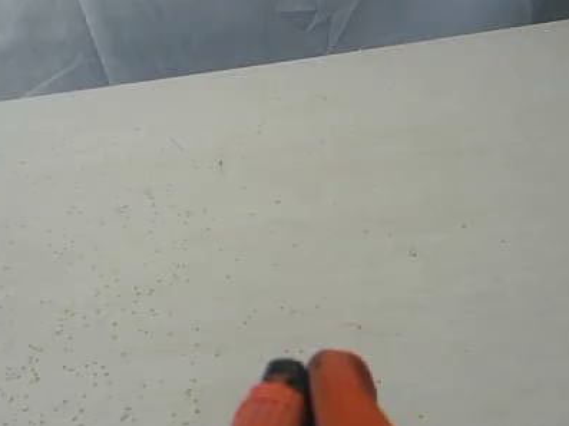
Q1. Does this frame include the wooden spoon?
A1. Nope

Q2. Point to the table, then give the depth in mm.
A2. column 489, row 195, 445 millimeters

